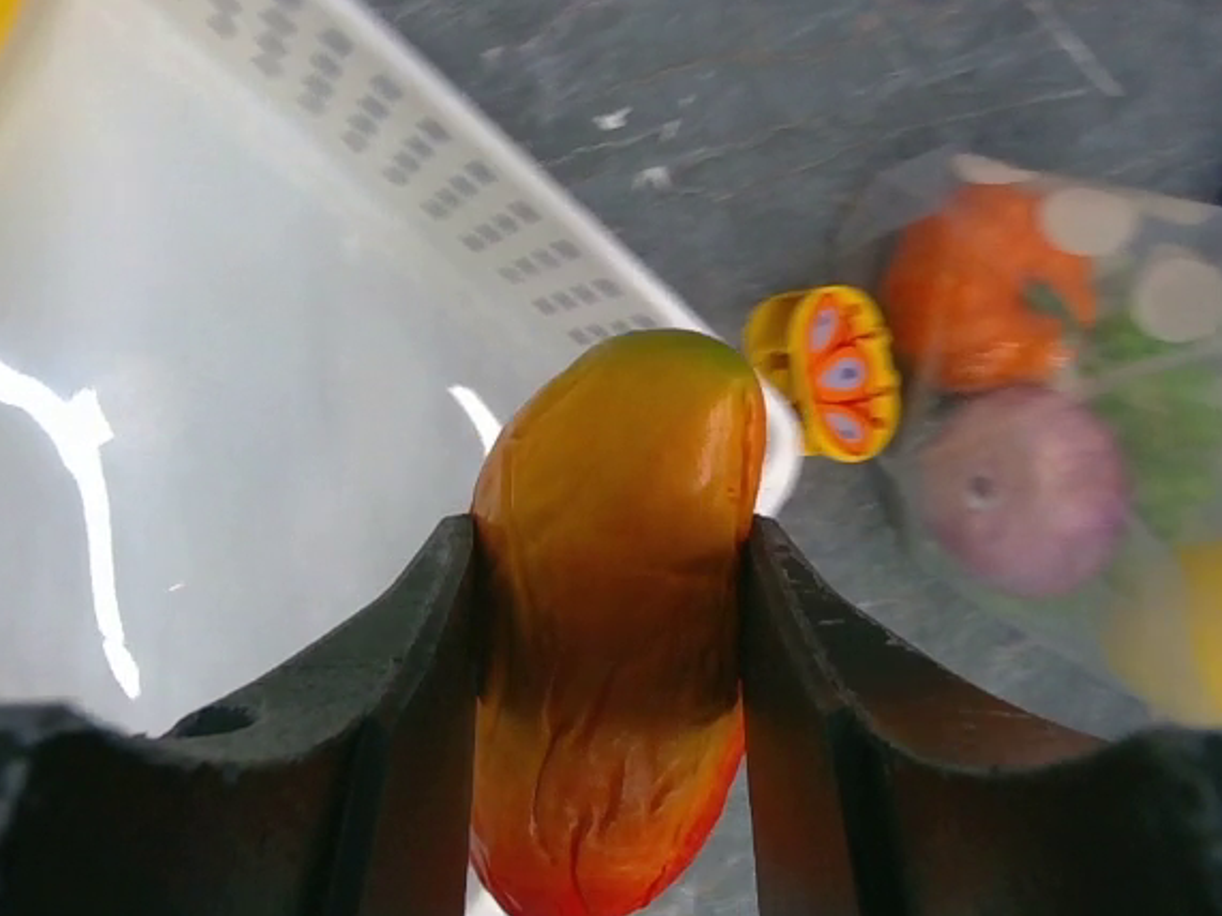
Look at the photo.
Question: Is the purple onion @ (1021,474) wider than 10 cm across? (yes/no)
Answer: no

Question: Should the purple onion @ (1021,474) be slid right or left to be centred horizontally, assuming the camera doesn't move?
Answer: left

